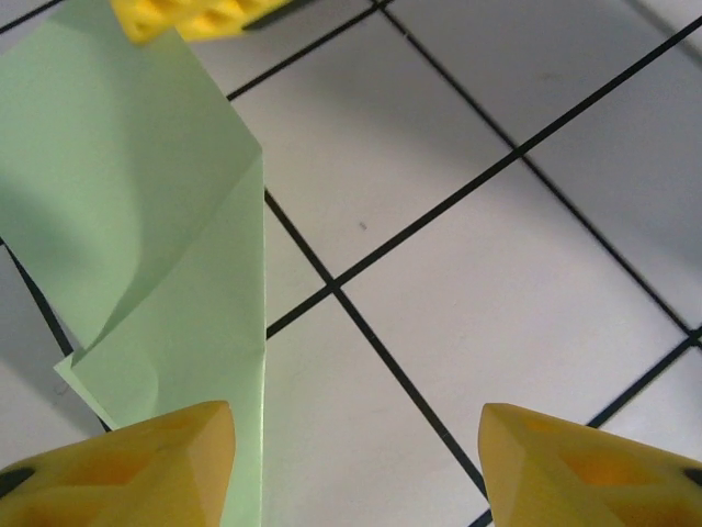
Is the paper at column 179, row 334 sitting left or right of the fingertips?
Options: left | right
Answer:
left
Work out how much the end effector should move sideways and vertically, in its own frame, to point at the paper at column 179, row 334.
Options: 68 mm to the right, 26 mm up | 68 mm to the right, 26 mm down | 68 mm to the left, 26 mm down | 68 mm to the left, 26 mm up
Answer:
68 mm to the left, 26 mm down
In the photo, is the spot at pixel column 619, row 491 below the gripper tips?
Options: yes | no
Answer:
yes
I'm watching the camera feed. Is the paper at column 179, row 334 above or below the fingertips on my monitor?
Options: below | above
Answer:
above
